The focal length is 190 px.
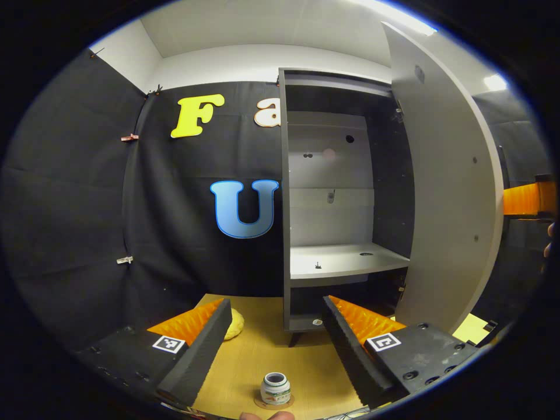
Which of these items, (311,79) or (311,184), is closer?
(311,79)

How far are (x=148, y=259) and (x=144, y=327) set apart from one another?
0.50 metres

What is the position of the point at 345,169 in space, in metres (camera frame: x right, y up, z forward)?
(0.261, 0.182, 0.692)

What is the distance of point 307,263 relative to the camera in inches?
19.28

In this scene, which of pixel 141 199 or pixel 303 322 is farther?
pixel 141 199

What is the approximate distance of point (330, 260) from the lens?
505 mm

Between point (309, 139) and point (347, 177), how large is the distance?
22.4 centimetres

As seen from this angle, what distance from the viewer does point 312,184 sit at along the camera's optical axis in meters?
0.69

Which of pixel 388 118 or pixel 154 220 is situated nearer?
pixel 388 118

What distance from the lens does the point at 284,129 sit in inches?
15.61

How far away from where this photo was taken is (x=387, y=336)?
0.07 m

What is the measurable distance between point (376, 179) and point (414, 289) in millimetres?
479

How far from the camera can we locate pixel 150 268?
765mm

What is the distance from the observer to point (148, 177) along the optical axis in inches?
30.17

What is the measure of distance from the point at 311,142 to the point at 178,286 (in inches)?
40.36

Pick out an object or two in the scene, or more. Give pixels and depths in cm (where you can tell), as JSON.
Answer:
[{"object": "cabinet", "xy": [336, 192], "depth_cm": 69.4}, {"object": "wooden table", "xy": [252, 356]}, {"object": "coaster", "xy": [280, 406]}]

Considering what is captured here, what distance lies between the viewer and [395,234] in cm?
52.6

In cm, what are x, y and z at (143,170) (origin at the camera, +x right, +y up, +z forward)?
(-71.2, 23.8, 76.4)
